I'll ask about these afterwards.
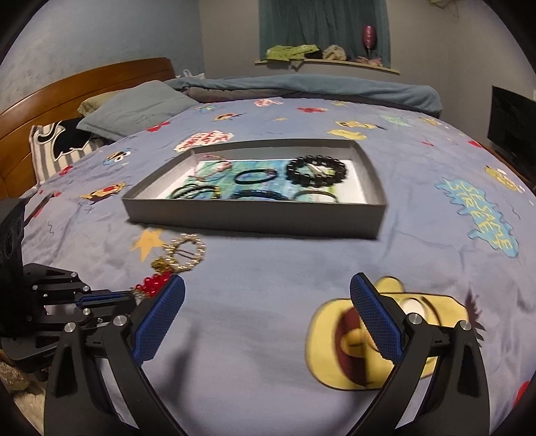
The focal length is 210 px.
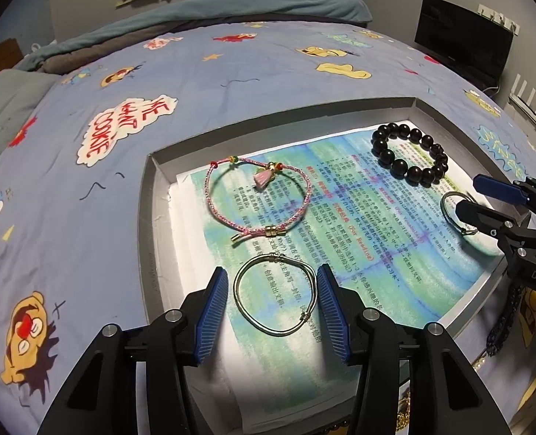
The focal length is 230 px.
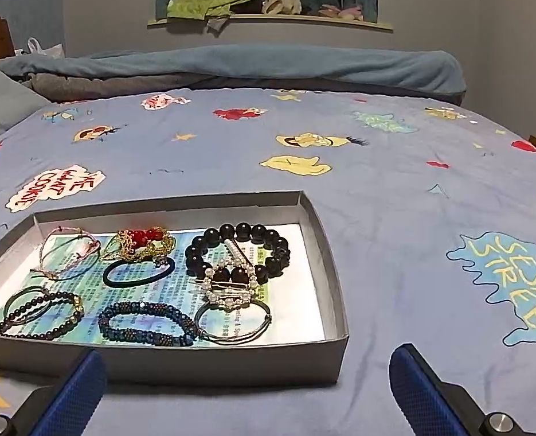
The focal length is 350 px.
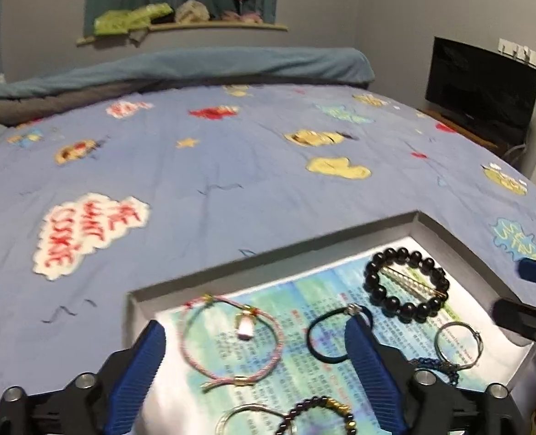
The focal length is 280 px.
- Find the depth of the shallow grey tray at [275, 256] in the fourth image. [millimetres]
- ~225 mm
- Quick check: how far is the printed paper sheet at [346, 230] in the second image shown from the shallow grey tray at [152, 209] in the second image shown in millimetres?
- ~130 mm
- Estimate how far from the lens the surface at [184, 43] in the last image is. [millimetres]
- ~1786 mm
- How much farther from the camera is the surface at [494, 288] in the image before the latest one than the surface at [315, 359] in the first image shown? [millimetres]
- 145 mm
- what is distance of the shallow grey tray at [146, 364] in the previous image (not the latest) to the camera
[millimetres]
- ~164 mm
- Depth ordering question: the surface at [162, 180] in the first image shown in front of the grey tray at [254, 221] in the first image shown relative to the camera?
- no
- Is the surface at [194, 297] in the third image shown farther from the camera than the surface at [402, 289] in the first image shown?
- yes
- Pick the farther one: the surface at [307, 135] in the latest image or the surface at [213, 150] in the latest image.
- the surface at [307, 135] in the latest image
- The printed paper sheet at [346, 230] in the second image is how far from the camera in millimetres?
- ~144 mm
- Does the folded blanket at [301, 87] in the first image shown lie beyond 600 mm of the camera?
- yes
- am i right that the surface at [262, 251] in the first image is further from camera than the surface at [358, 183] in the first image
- no
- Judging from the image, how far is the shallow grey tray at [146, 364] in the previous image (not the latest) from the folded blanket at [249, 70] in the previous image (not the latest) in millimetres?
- ~1162 mm
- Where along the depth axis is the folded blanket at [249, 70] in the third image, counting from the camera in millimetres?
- ~1162 mm
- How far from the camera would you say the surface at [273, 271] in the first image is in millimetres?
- ~155 mm
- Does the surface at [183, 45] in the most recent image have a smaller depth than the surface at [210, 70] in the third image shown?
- no
